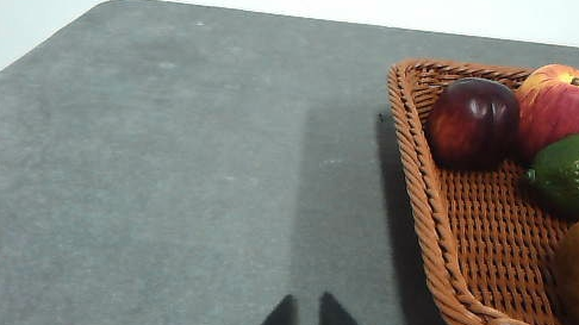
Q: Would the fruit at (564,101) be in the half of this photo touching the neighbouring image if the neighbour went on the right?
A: Yes.
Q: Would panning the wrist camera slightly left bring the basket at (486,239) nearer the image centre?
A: No.
